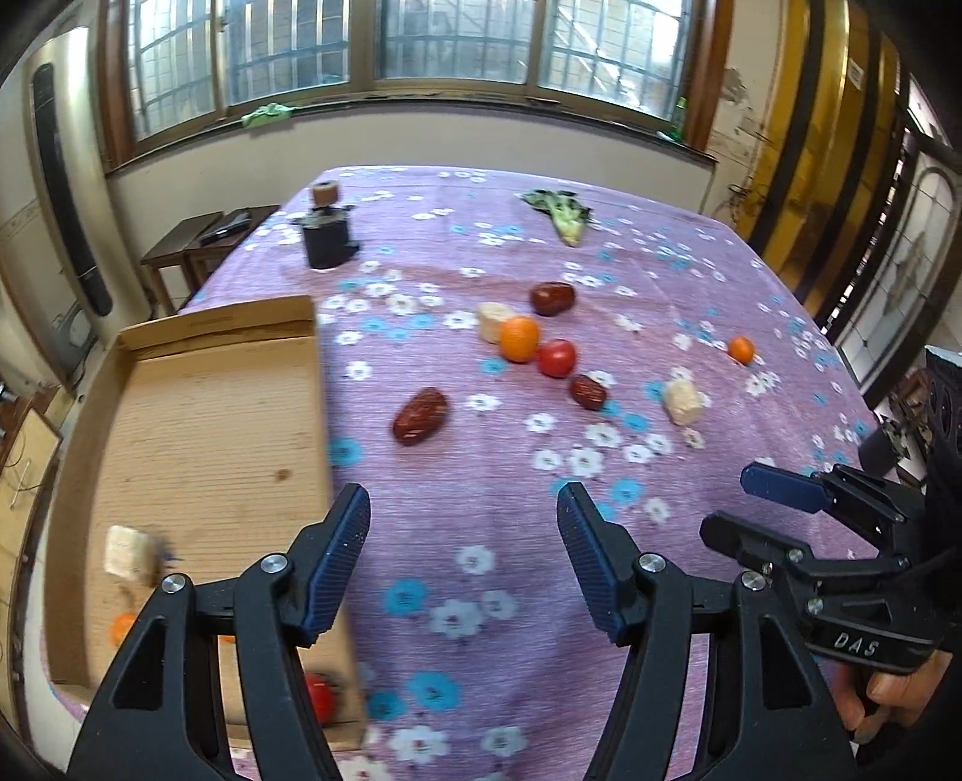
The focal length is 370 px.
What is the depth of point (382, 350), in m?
0.298
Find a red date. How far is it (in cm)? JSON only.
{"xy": [419, 414], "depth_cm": 23.2}
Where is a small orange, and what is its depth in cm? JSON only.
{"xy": [741, 350], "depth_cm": 31.1}
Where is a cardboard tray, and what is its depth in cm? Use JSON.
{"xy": [199, 390], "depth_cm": 24.2}
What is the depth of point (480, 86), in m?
1.028
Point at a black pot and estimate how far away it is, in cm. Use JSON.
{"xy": [325, 237], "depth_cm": 35.3}
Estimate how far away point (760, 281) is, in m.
0.479
